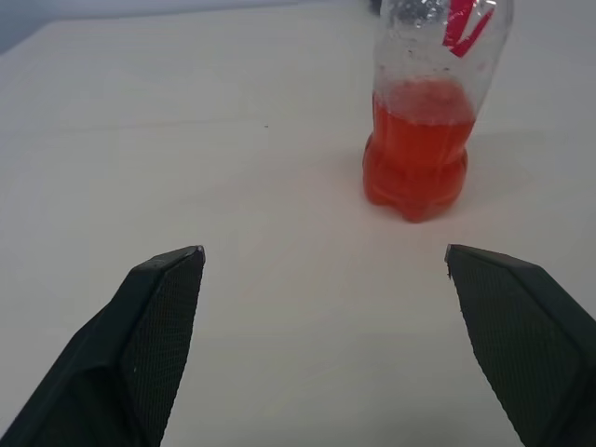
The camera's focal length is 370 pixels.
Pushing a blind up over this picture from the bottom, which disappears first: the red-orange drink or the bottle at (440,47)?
the red-orange drink
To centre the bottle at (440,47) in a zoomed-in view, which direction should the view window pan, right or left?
right
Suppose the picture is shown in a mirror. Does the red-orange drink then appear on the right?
no
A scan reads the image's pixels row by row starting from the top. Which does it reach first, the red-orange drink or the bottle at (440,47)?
the bottle
